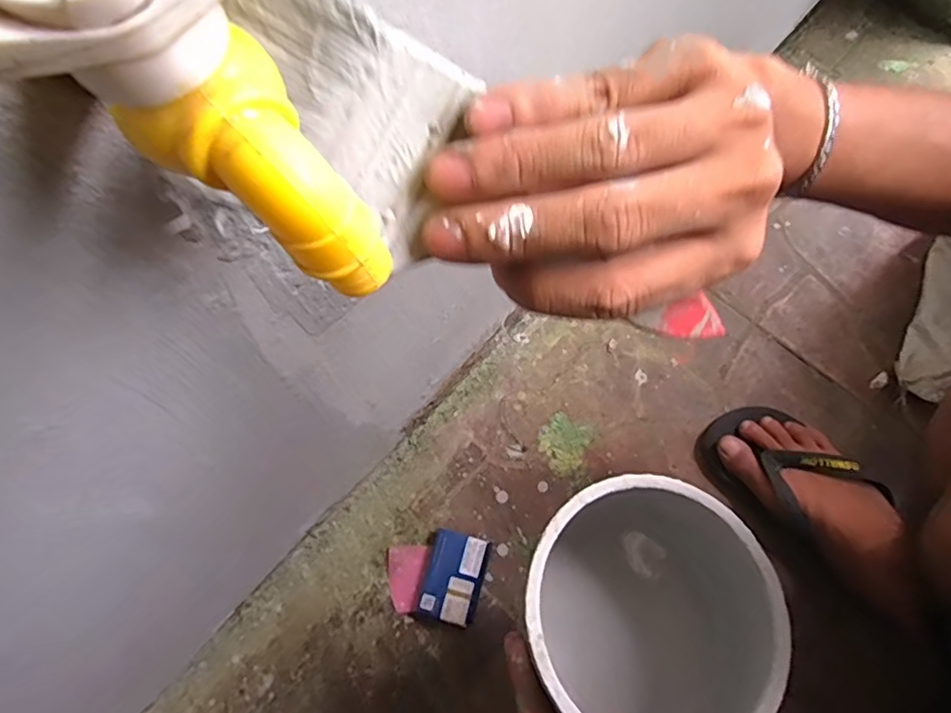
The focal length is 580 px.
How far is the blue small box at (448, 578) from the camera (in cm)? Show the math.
Edge pixels: (463, 533), (442, 622)
Actual size ≈ 8.6 cm
Size in the image = √((463 − 442)² + (622 − 533)²) = 91 px
Depth = focal length × actual size ÷ size in the image = 580 × 8.6 ÷ 91 = 54.8 cm
